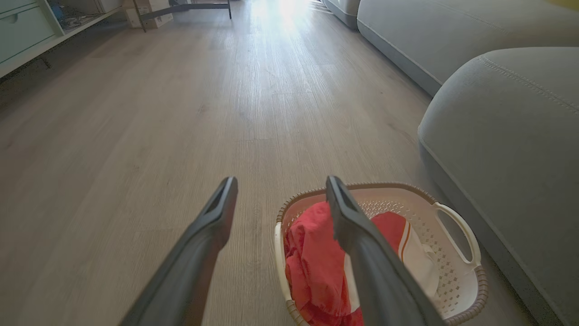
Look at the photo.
The distance from the camera to the basket at (x=457, y=254) is 0.3 m.
The 3D distance between the basket at (x=457, y=254) and the surface at (x=142, y=141) comes to 0.9 m.
The surface at (x=197, y=16) is at a depth of 2.1 m.
Taking the surface at (x=348, y=83) as the reference, the surface at (x=255, y=44) is farther away by 0.4 m.
